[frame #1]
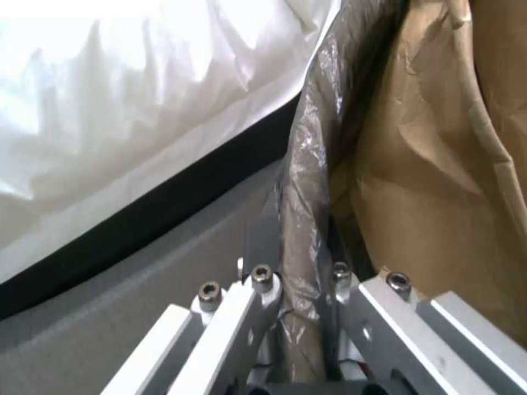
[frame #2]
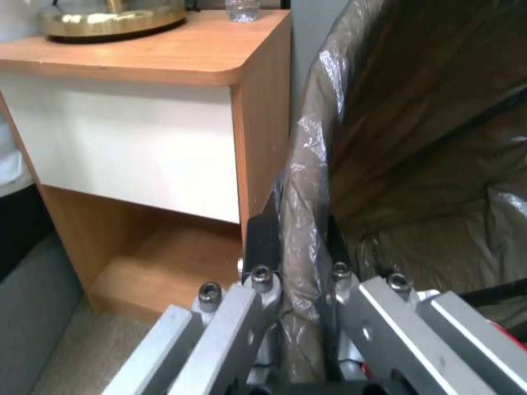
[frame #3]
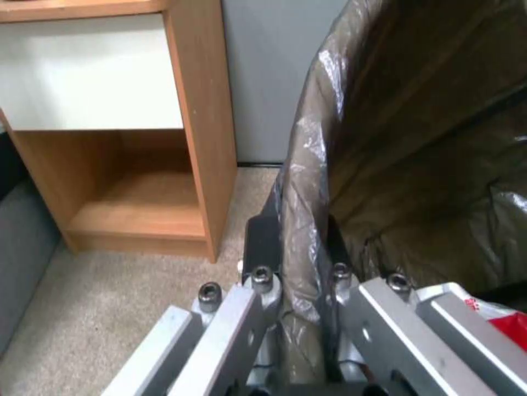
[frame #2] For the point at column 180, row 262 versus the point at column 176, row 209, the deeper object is the point at column 180, row 262.
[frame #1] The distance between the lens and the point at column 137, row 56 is 0.299 metres.
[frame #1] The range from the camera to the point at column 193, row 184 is 0.448 metres.
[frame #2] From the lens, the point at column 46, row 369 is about 0.525 metres away.
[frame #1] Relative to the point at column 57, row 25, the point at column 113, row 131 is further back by 0.051 metres.
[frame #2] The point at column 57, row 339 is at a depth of 0.555 metres.
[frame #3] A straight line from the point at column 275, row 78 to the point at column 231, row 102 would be 0.136 metres long.
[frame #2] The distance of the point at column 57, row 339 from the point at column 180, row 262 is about 0.269 metres.
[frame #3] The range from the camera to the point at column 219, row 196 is 0.682 metres.
